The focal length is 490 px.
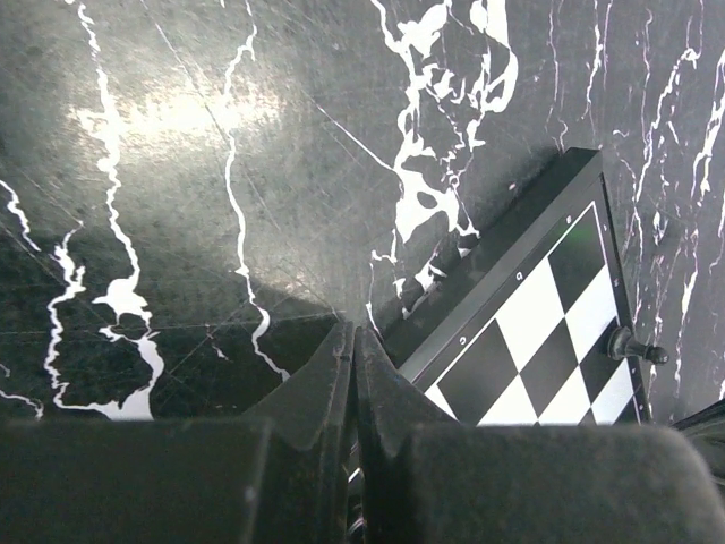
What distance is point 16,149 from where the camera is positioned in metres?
0.093

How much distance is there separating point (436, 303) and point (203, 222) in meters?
0.080

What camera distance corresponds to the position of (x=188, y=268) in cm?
11.8

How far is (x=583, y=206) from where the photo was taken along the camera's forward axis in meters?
0.185

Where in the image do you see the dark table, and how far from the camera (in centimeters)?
[171,227], 11.3 centimeters

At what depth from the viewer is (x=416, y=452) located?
0.107ft

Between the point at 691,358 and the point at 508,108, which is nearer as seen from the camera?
the point at 508,108

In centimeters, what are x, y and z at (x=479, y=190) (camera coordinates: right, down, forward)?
(4.1, -2.8, 17.3)

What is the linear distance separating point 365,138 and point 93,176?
7.0 cm

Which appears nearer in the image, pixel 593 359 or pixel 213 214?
pixel 213 214

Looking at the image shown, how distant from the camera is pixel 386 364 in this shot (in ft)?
0.350

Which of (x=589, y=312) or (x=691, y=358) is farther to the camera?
(x=691, y=358)

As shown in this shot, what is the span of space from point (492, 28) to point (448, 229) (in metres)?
0.065

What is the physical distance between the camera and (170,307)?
0.118 metres

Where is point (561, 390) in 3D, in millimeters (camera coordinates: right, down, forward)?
(84, 50, 206)

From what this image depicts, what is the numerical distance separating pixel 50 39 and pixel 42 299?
0.168 feet

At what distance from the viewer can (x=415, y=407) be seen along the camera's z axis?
8.4 cm

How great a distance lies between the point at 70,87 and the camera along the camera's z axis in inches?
3.76
